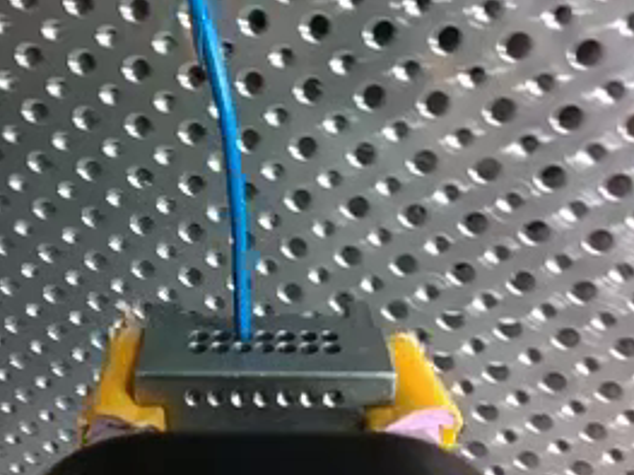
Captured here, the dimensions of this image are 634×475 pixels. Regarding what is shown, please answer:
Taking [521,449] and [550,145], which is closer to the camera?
[550,145]

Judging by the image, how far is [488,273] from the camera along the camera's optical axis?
0.26 metres

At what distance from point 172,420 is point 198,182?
162mm

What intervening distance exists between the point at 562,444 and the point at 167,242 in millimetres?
175

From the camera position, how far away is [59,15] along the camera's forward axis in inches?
9.54

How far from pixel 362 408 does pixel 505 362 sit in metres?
0.18

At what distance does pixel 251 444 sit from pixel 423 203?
179 mm

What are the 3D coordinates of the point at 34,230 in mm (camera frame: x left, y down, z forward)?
(114, -3, 285)

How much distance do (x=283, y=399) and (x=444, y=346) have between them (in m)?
0.17

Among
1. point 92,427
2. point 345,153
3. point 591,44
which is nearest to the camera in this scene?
point 92,427

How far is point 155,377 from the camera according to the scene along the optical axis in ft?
0.36

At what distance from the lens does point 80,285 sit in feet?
0.96

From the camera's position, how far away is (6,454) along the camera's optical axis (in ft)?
1.16

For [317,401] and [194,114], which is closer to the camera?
[317,401]

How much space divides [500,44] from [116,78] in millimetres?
127

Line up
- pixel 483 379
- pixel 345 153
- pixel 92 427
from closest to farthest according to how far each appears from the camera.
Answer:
pixel 92 427 → pixel 345 153 → pixel 483 379

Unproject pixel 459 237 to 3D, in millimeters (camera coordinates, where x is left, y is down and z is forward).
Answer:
(-49, 0, 258)

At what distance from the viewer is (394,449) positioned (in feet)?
0.28

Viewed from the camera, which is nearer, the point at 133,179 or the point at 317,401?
the point at 317,401

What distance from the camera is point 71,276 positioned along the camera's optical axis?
11.62 inches

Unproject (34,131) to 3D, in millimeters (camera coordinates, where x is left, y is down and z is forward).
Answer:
(105, -40, 264)

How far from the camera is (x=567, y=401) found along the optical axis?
0.927ft

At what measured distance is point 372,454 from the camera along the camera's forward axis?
0.08 m
